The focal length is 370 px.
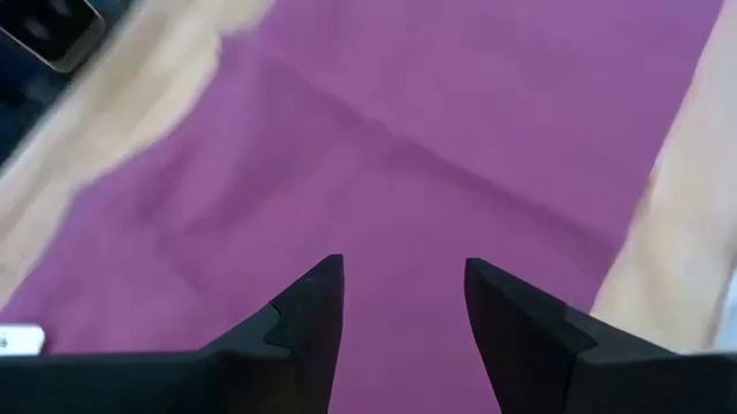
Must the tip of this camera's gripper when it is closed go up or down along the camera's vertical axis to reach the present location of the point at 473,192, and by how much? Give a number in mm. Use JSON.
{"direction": "up", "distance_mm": 26}

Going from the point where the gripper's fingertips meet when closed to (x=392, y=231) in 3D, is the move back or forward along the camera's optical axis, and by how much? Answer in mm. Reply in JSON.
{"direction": "forward", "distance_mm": 59}

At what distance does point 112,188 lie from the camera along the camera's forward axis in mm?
193

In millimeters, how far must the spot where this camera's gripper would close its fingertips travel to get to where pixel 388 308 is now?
54

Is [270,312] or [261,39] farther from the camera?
[261,39]

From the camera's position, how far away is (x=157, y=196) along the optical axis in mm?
189

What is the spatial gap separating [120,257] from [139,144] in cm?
6.2

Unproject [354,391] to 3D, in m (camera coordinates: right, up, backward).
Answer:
(-0.007, -0.073, -0.149)

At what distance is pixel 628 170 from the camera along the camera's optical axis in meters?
0.17

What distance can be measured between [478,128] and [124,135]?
190 millimetres

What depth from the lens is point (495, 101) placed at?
0.18 meters

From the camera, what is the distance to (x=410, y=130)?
185 millimetres

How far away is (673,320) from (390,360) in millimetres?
113

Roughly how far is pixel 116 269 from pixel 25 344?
4.8cm

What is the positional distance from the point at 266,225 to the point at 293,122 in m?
0.06

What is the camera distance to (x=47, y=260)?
0.18 m

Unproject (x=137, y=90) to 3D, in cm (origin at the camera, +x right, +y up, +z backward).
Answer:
(-13.5, 6.9, -21.3)

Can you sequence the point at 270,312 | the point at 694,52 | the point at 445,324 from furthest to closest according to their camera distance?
the point at 694,52 > the point at 445,324 > the point at 270,312

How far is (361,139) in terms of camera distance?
0.19 metres

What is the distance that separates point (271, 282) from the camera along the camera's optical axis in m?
0.17

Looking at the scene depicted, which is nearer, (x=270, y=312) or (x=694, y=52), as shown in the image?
(x=270, y=312)

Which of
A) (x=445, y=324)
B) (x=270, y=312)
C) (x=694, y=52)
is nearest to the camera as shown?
(x=270, y=312)

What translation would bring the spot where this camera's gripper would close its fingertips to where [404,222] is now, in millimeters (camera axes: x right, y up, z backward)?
(5, 12, -60)

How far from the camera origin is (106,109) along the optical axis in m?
0.21

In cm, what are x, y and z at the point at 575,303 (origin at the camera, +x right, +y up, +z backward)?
(8.3, -3.8, -15.1)

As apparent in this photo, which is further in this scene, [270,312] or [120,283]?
[120,283]

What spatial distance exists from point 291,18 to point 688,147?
215 mm
